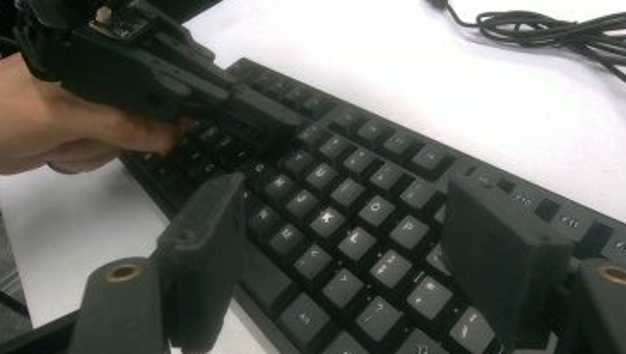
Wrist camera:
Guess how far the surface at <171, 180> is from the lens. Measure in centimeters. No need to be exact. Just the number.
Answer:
23
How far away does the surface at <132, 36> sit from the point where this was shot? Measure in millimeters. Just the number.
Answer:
178
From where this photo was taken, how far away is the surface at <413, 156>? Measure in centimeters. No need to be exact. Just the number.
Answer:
19
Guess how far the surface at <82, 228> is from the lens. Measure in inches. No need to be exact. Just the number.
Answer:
10
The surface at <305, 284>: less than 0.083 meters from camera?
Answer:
No.
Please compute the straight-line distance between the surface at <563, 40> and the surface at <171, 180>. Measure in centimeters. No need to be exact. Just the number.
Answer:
27
